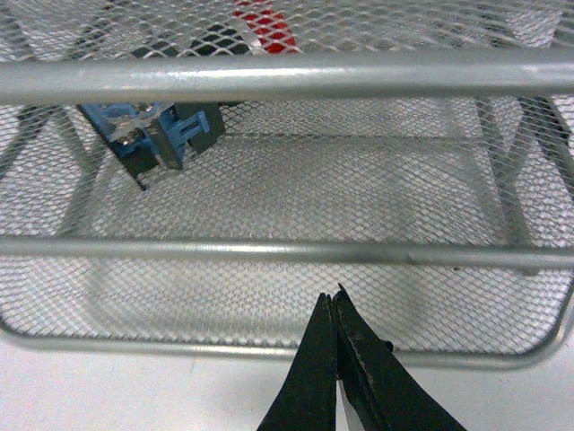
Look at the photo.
- the rack near 270,80 depth estimate (centimeters): 7.3
- the button near 157,135 camera distance (centimeters): 11.3
- Euclidean the spot at pixel 378,400–the rack near 270,80 (centimeters): 6.5
- camera range gap the spot at pixel 44,404 over the spot at pixel 402,395 (centimeters): 11.2
- deeper of the spot at pixel 40,401 and the spot at pixel 378,400: spot at pixel 40,401
